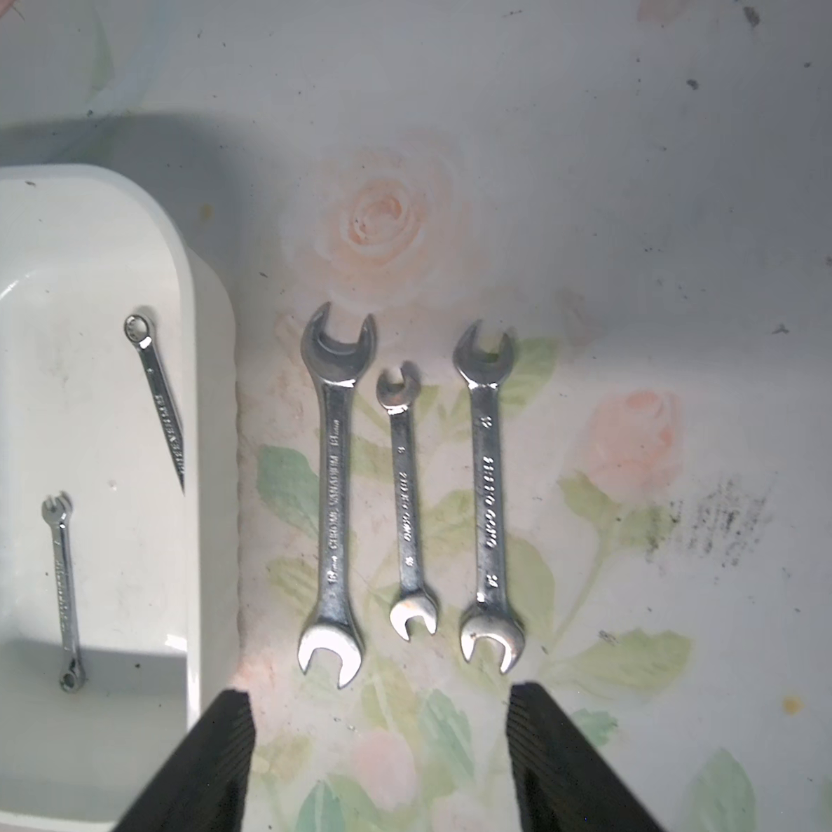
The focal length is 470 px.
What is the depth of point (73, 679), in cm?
25.6
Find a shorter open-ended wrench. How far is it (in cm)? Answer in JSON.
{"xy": [59, 503], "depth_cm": 25.3}
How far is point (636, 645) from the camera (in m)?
0.22
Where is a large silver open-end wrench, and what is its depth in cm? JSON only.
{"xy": [484, 369], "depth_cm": 22.1}
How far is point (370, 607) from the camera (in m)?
0.24
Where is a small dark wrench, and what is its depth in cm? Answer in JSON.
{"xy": [139, 331], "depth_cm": 24.8}
